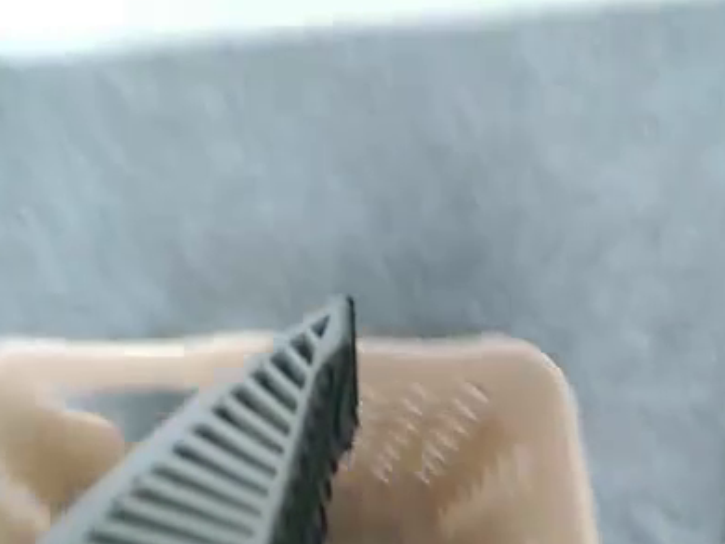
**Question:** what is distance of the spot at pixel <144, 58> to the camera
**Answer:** around 44.5 centimetres

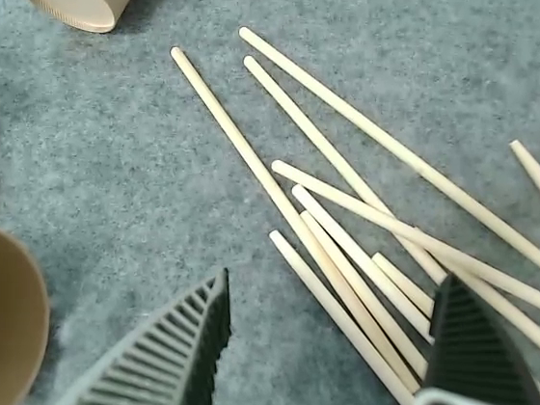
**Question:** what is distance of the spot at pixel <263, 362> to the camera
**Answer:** around 16.6 centimetres

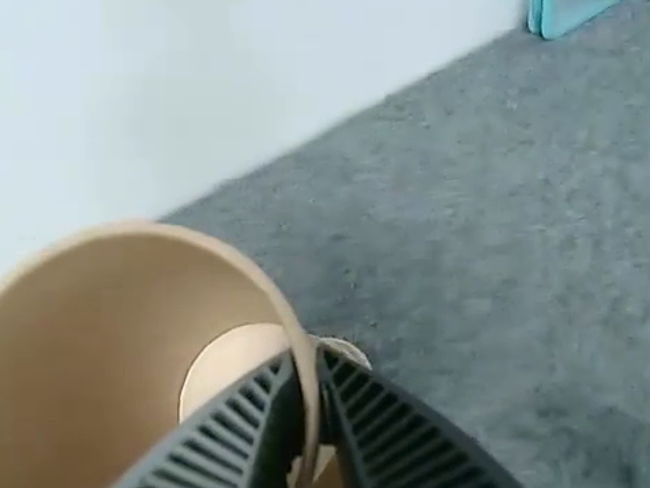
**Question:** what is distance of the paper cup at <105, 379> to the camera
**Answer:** around 17.6 centimetres

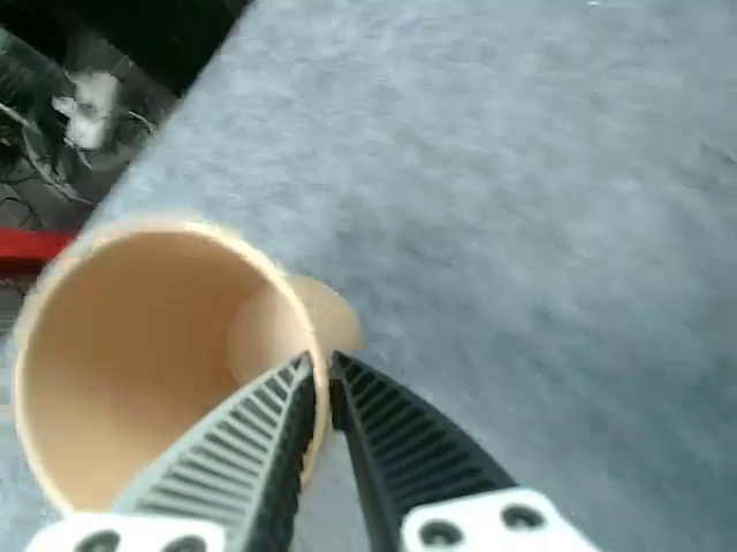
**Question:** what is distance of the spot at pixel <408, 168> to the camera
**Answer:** around 18.4 centimetres

